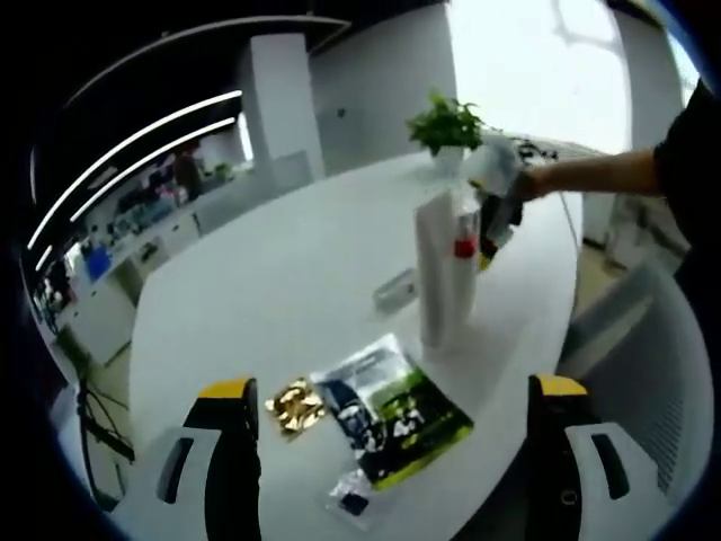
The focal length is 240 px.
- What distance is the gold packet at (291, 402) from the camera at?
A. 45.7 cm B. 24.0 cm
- B.
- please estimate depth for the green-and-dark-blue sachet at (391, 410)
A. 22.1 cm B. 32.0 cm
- A.
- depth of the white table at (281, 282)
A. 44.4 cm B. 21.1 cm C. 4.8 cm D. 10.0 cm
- A.
